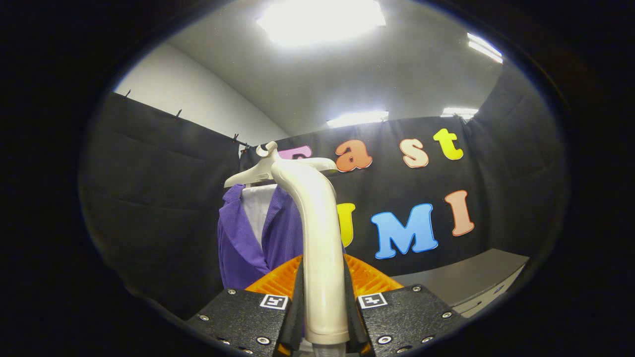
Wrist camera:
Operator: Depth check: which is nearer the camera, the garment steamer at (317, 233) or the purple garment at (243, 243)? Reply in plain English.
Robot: The garment steamer is in front.
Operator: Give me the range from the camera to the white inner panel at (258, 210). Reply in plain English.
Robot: The camera is 39.7 centimetres from the white inner panel at (258, 210).
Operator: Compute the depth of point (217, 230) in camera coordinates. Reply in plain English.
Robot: 83.1 centimetres or so.
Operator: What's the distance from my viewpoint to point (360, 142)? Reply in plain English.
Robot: Estimated at 105.8 centimetres.
